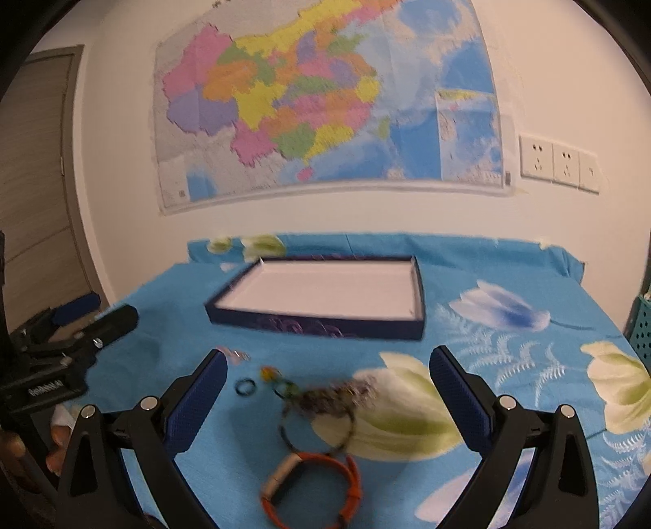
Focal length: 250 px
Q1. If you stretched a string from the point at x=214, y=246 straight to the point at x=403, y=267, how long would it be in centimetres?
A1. 48.3 centimeters

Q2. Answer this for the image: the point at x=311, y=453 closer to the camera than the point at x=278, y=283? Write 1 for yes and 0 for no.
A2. 1

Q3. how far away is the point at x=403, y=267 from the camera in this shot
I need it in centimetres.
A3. 42.4 centimeters

